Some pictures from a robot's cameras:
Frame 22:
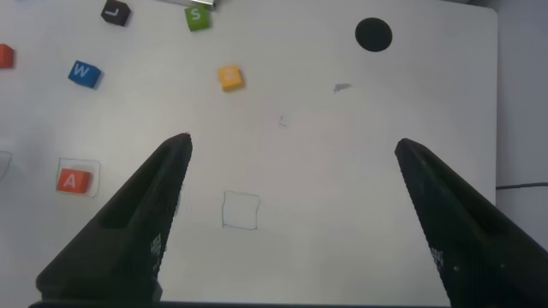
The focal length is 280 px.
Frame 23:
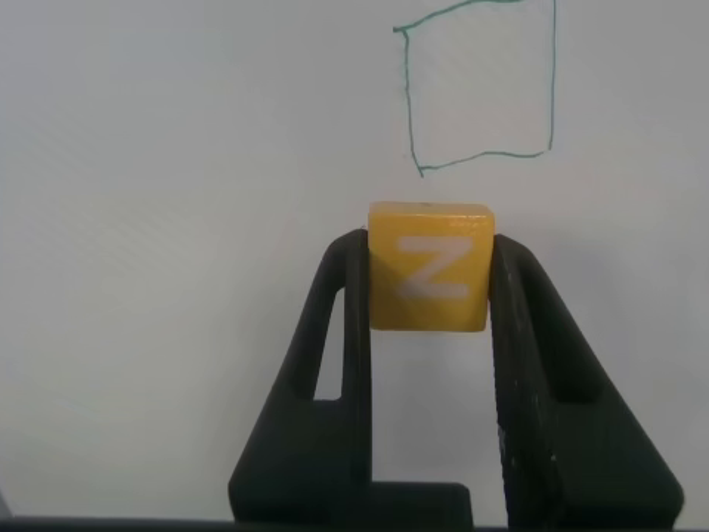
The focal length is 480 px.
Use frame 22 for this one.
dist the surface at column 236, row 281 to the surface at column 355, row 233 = 17 cm
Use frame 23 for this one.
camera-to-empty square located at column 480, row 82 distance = 15 cm
